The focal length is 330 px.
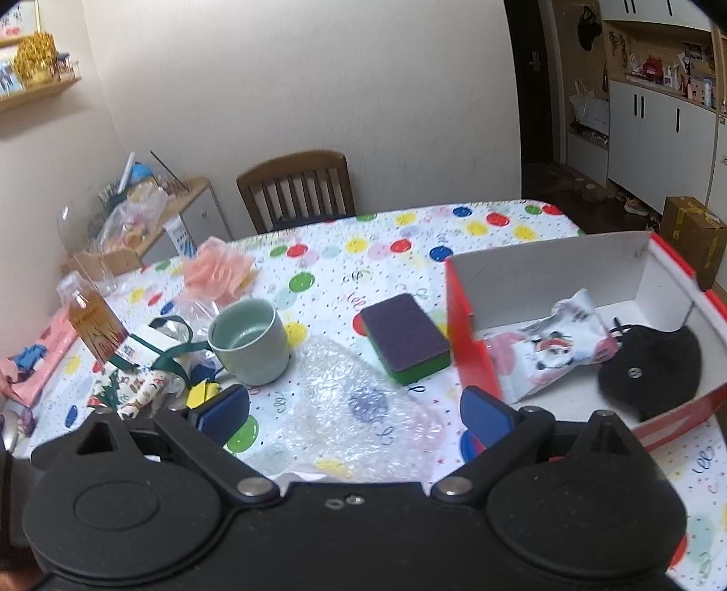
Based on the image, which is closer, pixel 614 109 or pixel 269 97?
pixel 269 97

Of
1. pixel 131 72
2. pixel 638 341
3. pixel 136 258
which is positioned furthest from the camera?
pixel 131 72

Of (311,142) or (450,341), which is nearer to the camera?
(450,341)

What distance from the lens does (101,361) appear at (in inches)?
15.57

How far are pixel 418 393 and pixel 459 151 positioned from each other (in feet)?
3.784

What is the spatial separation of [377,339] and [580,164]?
2929 mm

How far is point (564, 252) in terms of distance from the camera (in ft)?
1.016

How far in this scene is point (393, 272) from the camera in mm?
501

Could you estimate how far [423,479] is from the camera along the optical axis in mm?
262

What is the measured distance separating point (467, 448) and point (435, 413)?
0.165ft

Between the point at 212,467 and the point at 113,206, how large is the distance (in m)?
1.211

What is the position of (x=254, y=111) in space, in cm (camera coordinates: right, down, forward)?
(-37.8, -73.5, 106.4)

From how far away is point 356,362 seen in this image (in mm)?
372

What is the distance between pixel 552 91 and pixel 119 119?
3142 millimetres

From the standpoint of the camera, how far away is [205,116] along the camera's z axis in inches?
41.43

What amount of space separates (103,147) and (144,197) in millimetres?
468

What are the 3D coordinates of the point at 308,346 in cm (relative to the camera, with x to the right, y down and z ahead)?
(-5.9, 4.5, 41.2)

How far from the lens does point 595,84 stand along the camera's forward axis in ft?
5.695

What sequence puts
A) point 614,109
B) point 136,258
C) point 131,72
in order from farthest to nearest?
point 614,109
point 131,72
point 136,258

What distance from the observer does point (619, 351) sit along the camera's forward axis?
26.8 centimetres

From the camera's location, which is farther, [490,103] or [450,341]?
[490,103]

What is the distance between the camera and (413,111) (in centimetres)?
108.6

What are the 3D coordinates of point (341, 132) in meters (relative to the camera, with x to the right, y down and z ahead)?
(-0.058, -0.658, 1.139)
